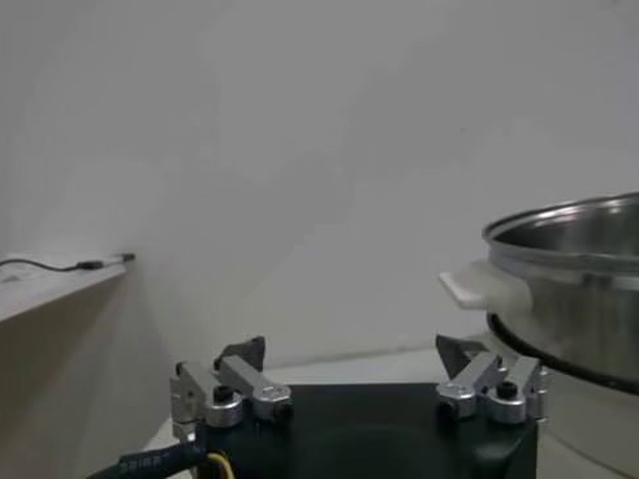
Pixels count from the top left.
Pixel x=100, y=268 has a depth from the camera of 0.661 m.
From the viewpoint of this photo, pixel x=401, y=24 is 0.609 m away.
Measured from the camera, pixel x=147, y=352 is 0.733 m away.
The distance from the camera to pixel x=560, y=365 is 0.253 m.
